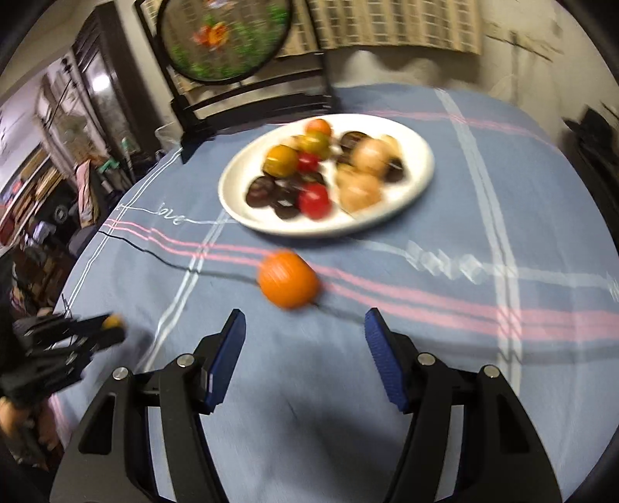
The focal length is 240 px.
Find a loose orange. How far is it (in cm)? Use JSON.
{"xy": [288, 283], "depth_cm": 16.5}
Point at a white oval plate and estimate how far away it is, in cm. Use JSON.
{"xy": [422, 155], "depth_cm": 22.4}
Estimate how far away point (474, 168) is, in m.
0.220
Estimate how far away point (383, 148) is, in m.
0.207
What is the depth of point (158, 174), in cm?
44.9
